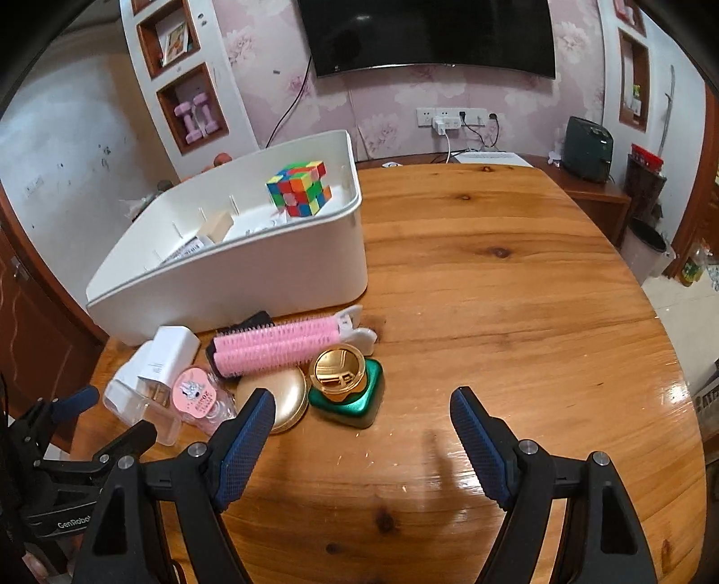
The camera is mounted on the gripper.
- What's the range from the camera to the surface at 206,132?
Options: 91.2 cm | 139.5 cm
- 91.2 cm
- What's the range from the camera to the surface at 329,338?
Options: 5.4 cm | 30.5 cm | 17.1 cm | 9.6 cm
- 17.1 cm
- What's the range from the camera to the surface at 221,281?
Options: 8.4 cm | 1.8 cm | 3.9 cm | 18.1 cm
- 18.1 cm
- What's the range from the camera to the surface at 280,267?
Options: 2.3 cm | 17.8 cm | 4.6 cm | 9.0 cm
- 17.8 cm
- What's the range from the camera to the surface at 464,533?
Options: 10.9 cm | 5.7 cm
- 10.9 cm
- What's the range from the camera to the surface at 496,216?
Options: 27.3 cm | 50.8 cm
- 27.3 cm
